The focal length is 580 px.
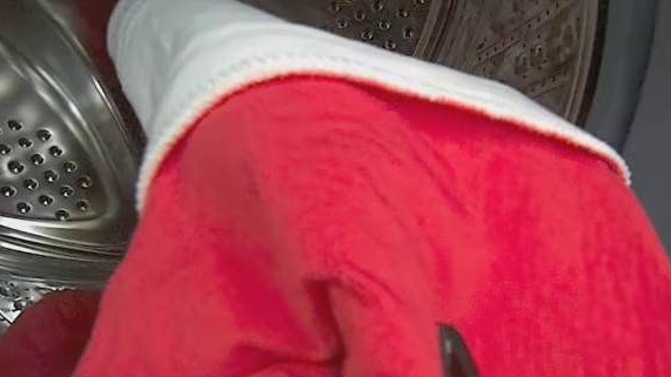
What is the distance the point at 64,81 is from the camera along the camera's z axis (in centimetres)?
41.6

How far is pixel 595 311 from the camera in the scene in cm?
9.9

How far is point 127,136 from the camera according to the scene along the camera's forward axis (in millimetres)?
446

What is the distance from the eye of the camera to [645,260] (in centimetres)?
10.2

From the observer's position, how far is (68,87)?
41.9 cm

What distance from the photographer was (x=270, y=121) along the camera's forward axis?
3.76 inches

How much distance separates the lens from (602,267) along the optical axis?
0.102 m

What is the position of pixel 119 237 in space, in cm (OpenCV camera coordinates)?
(-17.1, 4.1, 49.0)

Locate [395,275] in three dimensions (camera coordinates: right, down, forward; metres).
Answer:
(0.009, 0.013, 0.082)

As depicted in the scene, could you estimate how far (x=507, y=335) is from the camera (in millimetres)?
99

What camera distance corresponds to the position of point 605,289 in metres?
0.101
